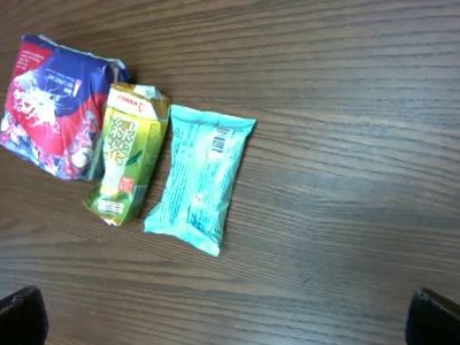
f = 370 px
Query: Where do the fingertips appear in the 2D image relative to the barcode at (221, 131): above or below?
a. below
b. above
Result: a. below
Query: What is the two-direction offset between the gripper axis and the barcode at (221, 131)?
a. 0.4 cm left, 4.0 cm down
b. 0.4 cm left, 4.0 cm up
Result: a. 0.4 cm left, 4.0 cm down
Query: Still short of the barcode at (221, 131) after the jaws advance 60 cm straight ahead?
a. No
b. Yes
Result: a. No
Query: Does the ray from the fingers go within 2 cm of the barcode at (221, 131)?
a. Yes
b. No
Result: b. No
